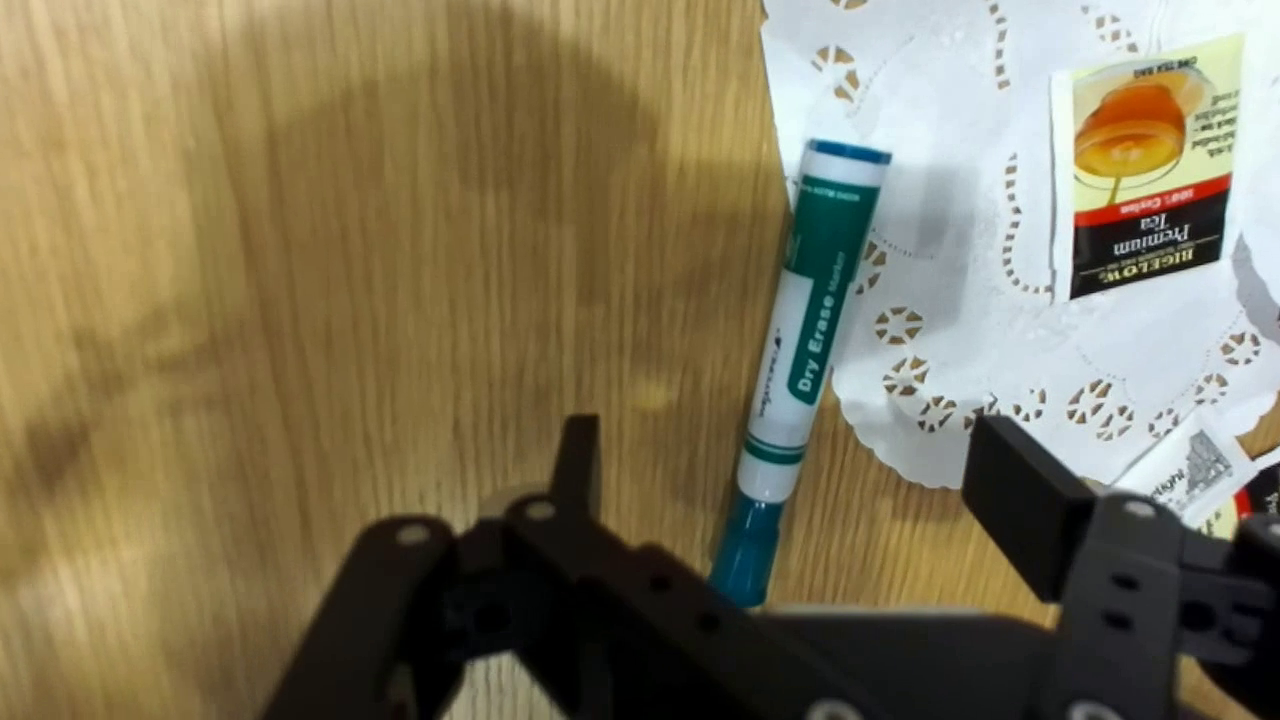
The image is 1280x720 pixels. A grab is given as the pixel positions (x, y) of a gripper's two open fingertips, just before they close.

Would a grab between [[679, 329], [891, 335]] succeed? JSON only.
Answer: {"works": true}

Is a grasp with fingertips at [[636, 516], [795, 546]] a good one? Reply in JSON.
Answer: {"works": false, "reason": "off_balance"}

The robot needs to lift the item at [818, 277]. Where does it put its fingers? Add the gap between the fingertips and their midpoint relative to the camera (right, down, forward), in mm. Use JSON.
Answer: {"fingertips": [[708, 373], [843, 388]], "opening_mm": 37, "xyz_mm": [34, 5, 190]}

